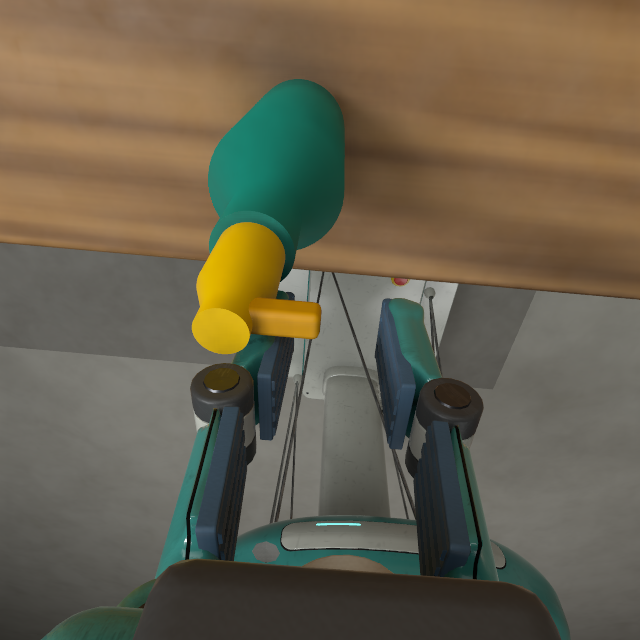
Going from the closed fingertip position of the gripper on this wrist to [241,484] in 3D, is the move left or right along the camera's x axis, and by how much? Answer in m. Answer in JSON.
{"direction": "left", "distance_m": 0.023}

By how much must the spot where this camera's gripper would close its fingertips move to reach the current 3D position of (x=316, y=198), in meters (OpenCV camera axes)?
(-0.006, -0.057, 0.031)

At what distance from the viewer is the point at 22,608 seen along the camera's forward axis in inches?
119.61

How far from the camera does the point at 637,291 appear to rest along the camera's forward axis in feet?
1.12

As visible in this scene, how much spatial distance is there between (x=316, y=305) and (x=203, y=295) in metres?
0.03

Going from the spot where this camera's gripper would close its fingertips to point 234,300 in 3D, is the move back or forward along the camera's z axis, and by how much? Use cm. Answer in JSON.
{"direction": "back", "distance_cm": 3.3}

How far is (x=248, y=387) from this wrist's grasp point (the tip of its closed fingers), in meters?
0.04

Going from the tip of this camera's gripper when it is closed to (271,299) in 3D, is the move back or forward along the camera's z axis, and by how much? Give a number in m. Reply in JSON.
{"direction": "back", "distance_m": 0.027}

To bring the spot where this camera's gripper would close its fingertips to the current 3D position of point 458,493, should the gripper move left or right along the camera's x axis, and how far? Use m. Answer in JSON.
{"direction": "right", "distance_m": 0.021}

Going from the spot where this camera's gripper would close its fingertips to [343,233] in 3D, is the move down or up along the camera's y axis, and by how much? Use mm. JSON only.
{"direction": "up", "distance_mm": 76}

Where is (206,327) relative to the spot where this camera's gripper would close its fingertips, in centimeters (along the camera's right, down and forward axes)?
(-3.2, -0.8, -3.4)

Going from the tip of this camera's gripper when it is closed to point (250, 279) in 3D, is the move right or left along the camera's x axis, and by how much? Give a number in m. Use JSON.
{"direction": "left", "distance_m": 0.023}

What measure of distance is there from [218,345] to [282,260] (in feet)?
0.12

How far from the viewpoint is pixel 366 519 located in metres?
0.54

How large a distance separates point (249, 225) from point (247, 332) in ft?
0.13

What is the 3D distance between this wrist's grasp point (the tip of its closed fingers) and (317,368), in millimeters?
1121

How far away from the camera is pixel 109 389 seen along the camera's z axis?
1.67 m

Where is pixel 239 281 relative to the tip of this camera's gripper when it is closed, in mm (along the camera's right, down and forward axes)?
(-25, -19, -29)

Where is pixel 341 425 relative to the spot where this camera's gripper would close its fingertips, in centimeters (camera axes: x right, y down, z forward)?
(4.9, 25.6, 93.1)

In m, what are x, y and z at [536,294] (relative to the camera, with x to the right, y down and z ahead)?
(0.678, -0.080, 1.326)
